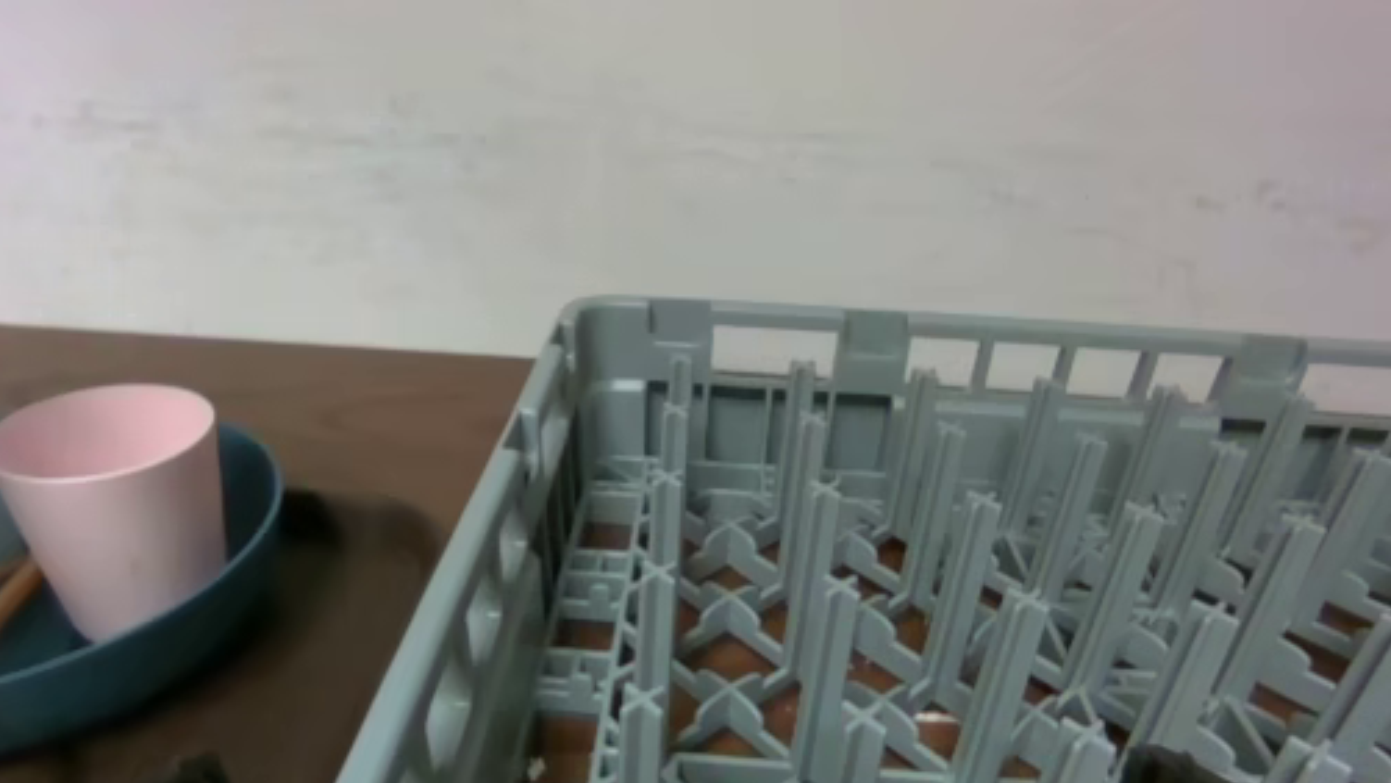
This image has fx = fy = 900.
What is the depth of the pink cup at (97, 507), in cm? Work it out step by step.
True size ≈ 7.2 cm
Opposite edges: (28, 545), (216, 443)
Size in the image = √((216 − 28)² + (545 − 443)²) = 214 px
Depth = focal length × true size ÷ size in the image = 900 × 7.2 ÷ 214 = 30.3 cm
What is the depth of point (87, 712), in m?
0.298
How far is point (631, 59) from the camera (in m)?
0.525
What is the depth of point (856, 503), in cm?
43.4
